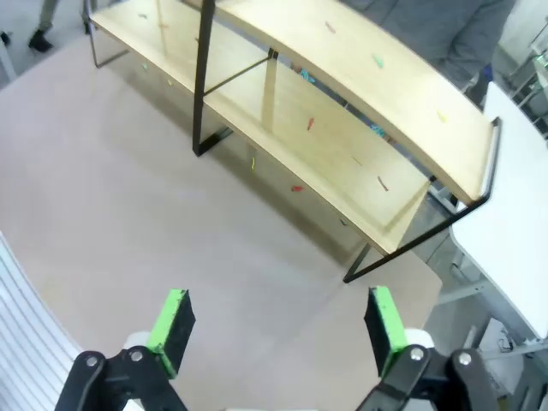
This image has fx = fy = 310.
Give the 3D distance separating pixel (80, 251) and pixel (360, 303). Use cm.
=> I get 54.0 centimeters.
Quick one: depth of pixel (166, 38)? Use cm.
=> Somewhere near 53.8 centimeters.
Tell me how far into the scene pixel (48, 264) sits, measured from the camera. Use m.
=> Approximately 0.459 meters.
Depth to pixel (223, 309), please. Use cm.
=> 51.2 centimeters.
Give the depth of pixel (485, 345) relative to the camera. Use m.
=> It's 1.295 meters away.
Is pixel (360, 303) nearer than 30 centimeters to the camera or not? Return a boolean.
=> False
